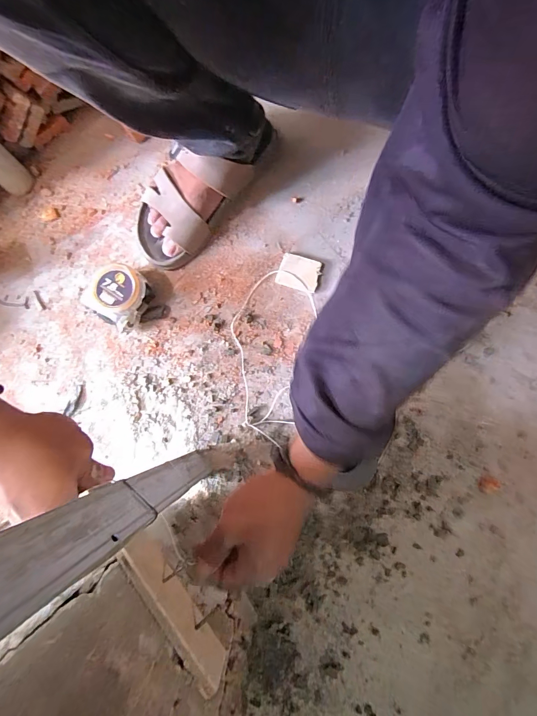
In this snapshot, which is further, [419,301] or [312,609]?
[312,609]

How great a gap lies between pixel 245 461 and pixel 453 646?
12.78 inches

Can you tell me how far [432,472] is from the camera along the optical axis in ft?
1.452

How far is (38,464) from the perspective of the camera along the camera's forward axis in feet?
0.805

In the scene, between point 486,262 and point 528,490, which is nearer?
point 486,262

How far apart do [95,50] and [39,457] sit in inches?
11.14

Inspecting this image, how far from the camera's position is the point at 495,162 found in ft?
0.517

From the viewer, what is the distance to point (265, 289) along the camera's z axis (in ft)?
1.608

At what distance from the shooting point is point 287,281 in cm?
48.4

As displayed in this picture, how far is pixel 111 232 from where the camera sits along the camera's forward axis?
1.677 feet

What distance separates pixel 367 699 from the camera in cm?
41.0

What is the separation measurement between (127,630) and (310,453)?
0.155 meters

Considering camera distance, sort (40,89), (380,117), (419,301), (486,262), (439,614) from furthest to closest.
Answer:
(40,89) > (439,614) > (380,117) > (419,301) > (486,262)

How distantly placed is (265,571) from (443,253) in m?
0.255

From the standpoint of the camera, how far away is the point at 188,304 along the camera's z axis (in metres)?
0.489

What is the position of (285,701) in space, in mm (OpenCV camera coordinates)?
(19, 398, 410)

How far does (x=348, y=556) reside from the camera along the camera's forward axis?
1.412 ft

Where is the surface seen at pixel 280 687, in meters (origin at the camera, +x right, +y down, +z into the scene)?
(0.014, 0.383, 0.412)

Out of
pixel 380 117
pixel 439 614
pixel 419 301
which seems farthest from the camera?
pixel 439 614

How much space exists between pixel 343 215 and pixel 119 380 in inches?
15.27

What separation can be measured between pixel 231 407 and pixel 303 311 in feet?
0.530

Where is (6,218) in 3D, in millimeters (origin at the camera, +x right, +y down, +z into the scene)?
(-382, -203, 516)

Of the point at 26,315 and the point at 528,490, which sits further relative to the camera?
the point at 26,315
